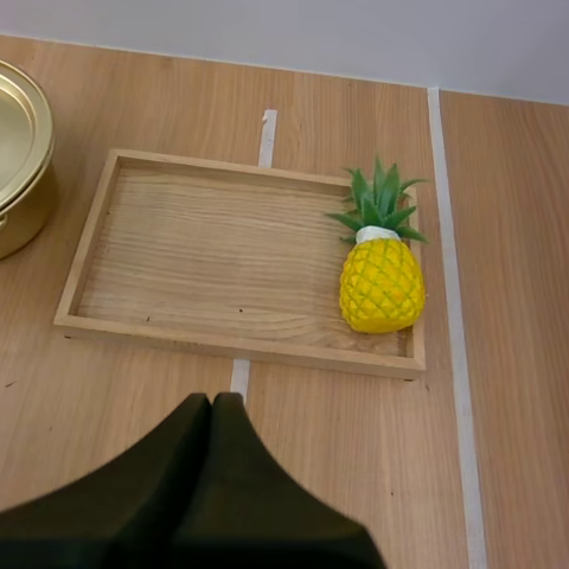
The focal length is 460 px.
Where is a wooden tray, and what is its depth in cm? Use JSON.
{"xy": [206, 257], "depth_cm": 36.3}
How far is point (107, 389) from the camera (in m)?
0.323
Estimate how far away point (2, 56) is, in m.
0.452
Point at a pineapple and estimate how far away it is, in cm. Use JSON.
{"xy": [383, 295], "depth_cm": 29.9}
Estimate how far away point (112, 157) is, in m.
0.380
